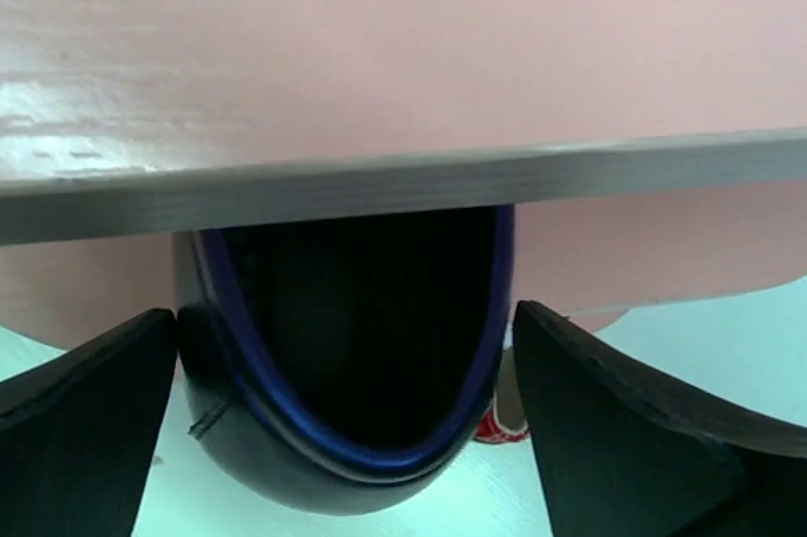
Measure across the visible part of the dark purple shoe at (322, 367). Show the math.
Real size ≈ 6.8 cm
Edges: (187, 379), (499, 353)
Size in pixels = √((499 − 187)² + (379 − 353)²) = 313 px
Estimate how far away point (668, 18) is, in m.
0.061
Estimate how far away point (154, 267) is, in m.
0.209
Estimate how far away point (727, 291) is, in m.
0.243
